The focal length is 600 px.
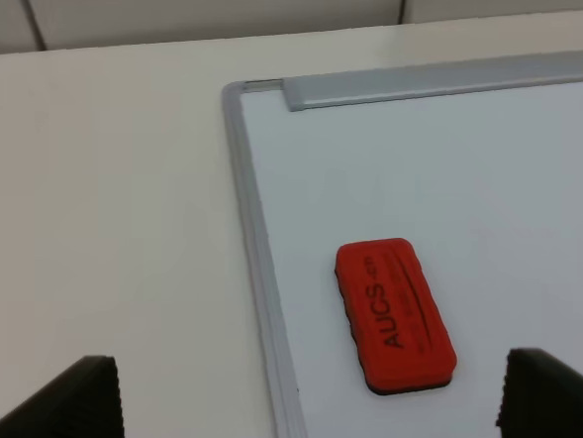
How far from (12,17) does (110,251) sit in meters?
0.316

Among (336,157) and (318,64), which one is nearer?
(336,157)

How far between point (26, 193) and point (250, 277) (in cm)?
20.0

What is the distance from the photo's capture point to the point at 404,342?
38.5cm

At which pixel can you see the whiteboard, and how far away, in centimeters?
(486, 182), 50.5 centimeters

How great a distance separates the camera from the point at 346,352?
397 millimetres

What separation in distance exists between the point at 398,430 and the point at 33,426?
312 mm

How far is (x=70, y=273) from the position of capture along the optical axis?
43.4 cm

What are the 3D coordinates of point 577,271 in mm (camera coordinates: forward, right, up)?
(446, 209, -38)

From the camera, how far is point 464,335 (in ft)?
1.338

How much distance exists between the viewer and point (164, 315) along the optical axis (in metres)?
0.413

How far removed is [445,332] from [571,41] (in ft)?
1.367

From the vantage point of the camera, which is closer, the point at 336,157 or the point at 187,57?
the point at 336,157

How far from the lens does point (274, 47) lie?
630 mm

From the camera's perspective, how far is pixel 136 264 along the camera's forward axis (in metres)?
0.442

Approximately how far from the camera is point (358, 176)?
506mm

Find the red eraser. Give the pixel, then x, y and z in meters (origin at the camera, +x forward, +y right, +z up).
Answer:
(395, 316), at (0.397, 0.068, -0.064)

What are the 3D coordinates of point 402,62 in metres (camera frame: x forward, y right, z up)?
(0.616, 0.113, 0.159)

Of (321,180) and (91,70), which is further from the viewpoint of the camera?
(91,70)
